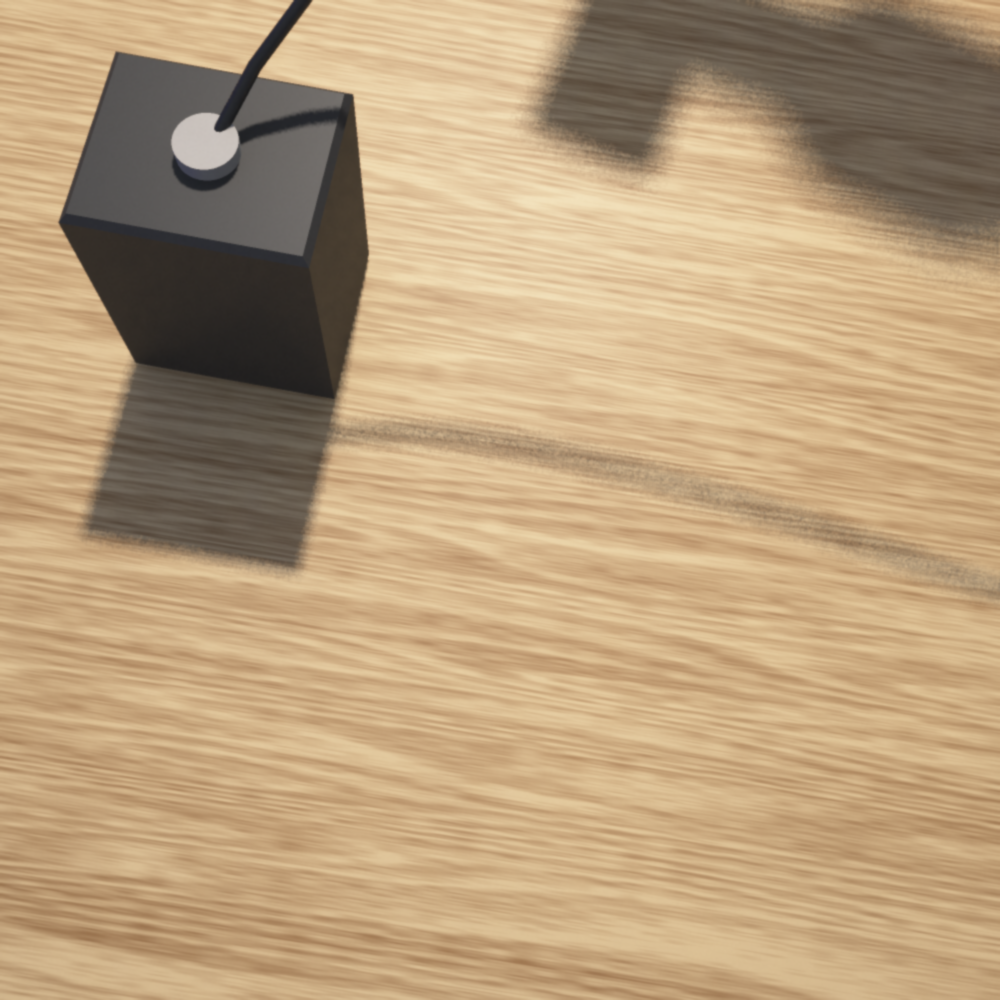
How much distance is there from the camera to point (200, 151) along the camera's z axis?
0.314 metres

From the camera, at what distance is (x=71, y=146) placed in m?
0.421

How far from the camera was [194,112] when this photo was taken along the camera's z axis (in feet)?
1.062

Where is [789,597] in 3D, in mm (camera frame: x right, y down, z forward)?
(92, 31, 384)

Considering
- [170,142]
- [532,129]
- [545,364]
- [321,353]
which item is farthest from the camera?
[532,129]

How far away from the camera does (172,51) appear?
1.430 feet

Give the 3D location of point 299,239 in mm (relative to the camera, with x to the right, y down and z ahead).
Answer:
(-52, -67, 313)

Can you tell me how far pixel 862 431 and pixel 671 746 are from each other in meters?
0.125

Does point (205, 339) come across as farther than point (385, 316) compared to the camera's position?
No

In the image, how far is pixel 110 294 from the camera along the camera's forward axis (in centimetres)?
34.9

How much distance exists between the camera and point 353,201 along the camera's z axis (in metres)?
0.362

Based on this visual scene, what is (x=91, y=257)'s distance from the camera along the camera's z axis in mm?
329

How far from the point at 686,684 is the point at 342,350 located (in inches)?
6.01

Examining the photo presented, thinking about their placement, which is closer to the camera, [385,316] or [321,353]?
[321,353]

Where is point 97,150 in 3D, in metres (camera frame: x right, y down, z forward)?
(-0.106, -0.092, 0.318)

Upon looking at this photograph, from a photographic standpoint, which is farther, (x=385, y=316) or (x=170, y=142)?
(x=385, y=316)

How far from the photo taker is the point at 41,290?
403 millimetres

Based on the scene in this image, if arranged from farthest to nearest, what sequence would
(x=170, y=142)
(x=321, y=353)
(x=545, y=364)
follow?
(x=545, y=364) > (x=321, y=353) > (x=170, y=142)

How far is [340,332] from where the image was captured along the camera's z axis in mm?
382

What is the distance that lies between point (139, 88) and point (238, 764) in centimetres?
19.3

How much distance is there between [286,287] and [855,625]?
203 millimetres

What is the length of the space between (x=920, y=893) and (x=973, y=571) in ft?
0.337

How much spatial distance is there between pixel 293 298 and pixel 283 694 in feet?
0.392
